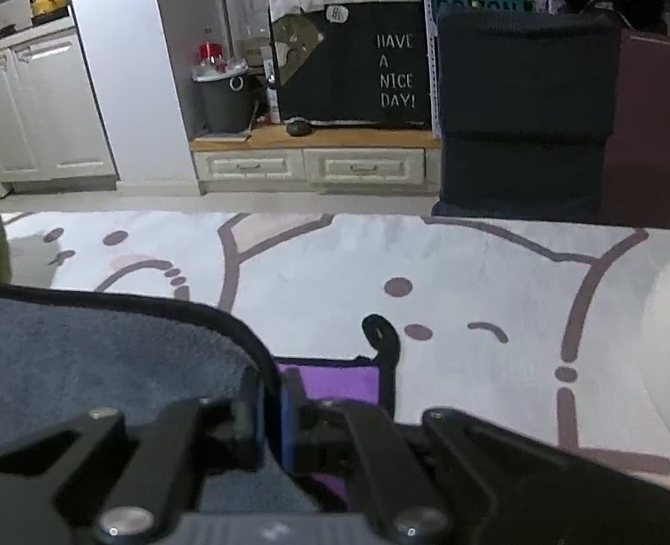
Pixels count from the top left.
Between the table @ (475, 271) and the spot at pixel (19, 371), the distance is 294 millimeters.
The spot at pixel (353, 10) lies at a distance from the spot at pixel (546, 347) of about 1731 millimeters.
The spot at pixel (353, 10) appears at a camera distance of 1679 millimeters.
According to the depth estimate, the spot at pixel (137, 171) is 2191 millimeters from the camera.
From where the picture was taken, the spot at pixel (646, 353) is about 246 millimeters away.
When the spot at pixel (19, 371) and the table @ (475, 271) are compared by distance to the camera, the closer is the spot at pixel (19, 371).
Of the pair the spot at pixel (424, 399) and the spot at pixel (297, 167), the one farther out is the spot at pixel (297, 167).
